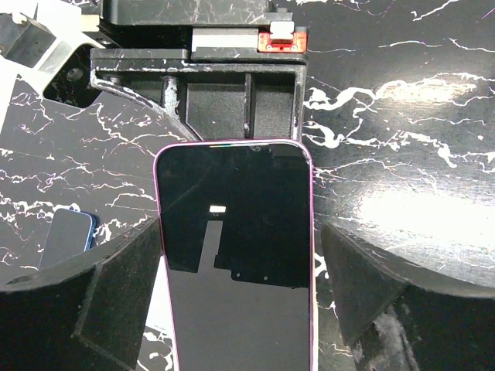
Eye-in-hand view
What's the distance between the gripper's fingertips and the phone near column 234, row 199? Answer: 2.5 cm
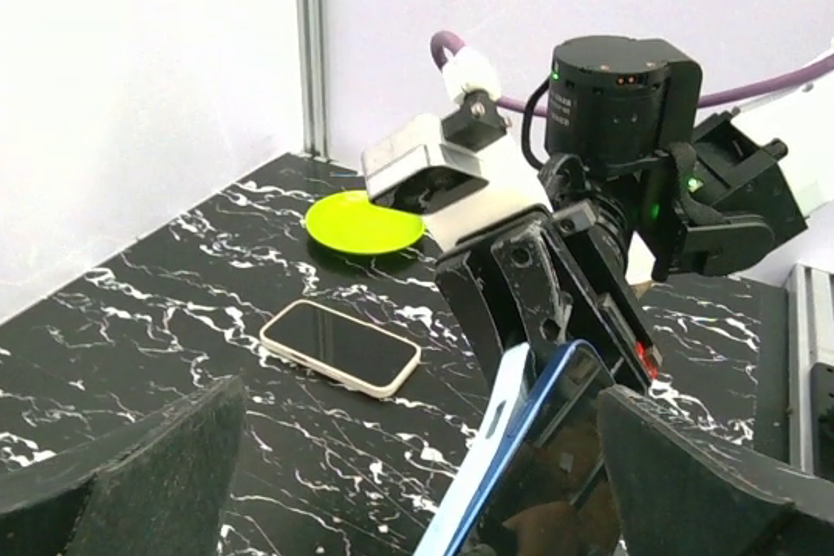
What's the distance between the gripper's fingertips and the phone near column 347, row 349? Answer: 44.9 cm
